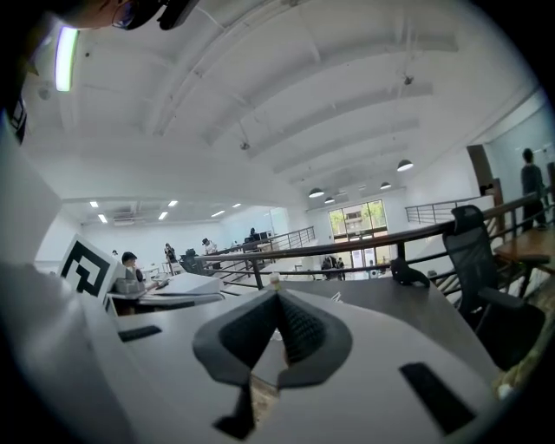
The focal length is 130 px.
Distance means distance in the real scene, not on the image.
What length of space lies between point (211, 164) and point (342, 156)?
4.61 metres

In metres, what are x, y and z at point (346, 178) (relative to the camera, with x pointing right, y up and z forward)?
(3.278, 2.224, 5.730)

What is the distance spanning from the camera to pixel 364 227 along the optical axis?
610.0 centimetres

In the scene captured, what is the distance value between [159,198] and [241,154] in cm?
264.9

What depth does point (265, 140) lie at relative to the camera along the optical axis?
3361 millimetres

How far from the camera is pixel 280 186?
5.38m

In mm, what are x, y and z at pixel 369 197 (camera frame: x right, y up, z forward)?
(4534, 1340, 5682)

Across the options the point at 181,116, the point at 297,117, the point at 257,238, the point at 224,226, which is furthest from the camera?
the point at 224,226

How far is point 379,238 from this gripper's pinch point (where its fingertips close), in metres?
1.05

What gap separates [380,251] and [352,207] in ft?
9.27

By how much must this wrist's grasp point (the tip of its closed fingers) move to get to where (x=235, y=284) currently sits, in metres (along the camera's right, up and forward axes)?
(-0.585, -0.782, 1.557)

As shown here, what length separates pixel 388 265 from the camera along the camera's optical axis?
32.58 inches

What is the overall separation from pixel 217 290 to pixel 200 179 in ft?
7.72

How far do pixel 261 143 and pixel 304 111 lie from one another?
1.52 metres

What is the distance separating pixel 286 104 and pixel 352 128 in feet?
7.37

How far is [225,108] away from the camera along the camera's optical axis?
1954 millimetres

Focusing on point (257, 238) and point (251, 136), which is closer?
point (251, 136)

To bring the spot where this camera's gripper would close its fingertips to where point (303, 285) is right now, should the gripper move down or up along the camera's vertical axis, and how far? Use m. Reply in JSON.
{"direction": "down", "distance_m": 0.451}

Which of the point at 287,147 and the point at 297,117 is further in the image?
the point at 287,147

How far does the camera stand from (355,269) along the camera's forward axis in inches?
38.38

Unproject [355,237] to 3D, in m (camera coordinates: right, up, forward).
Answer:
(4.038, -0.684, 6.330)

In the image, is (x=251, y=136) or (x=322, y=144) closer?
(x=251, y=136)

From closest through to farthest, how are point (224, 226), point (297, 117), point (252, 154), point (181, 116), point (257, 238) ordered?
point (181, 116), point (297, 117), point (252, 154), point (257, 238), point (224, 226)

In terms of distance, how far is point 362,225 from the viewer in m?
6.14

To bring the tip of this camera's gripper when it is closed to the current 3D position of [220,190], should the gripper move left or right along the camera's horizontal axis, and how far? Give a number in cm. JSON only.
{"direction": "left", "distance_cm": 141.7}

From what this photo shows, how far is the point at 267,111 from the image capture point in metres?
2.36

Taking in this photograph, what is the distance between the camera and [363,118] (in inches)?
105.52
